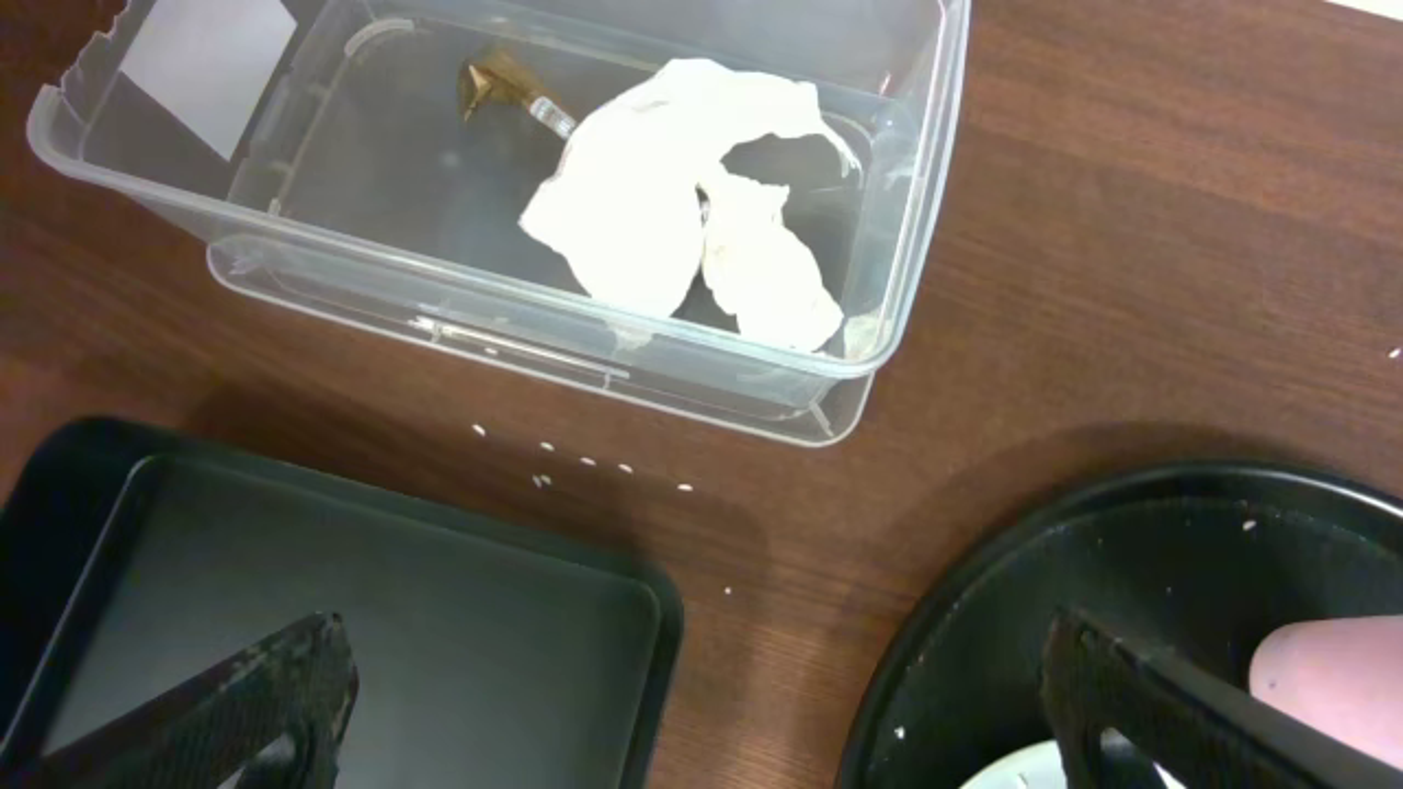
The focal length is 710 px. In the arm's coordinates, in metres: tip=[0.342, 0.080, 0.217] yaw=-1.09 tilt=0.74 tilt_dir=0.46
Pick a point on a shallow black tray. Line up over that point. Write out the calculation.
Shallow black tray: at (183, 544)
Spot straight below the gripper: (691, 616)
Error right in the picture ≈ -0.229 m
Error up in the picture ≈ 0.028 m
Picture right, in the arm's axes = (cos(yaw), sin(yaw)) = (cos(-1.09), sin(-1.09)) = (0.462, -0.887)
Picture up, in the arm's axes = (-sin(yaw), cos(yaw)) = (0.887, 0.462)
Move = error right × picture right + error up × picture up = -0.229 × (0.462, -0.887) + 0.028 × (0.887, 0.462) = (-0.081, 0.216) m
Goal = tip + move = (0.342, 0.080) + (-0.081, 0.216) = (0.261, 0.296) m
Length of the move = √((-0.081)² + 0.216²) = 0.231 m
Lined up already (within 0.02 m)? 0.231 ≥ 0.02, so no
